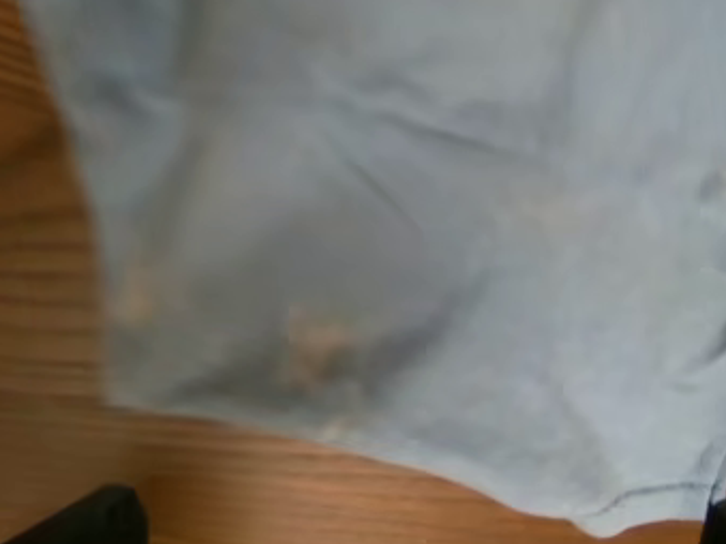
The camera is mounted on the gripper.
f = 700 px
camera-to-pixel (46, 358) distance ... 198 mm.
pixel (390, 159) to pixel (300, 422) straight line ... 84 mm.
larger camera distance pixel (195, 33) or pixel (300, 422) ... Pixel (300, 422).
pixel (667, 146) distance from lens ... 184 mm.
measured distance pixel (46, 358) to pixel (195, 33) ... 98 mm.
pixel (390, 159) camera depth ... 181 mm.
depth at pixel (159, 395) ... 205 mm.
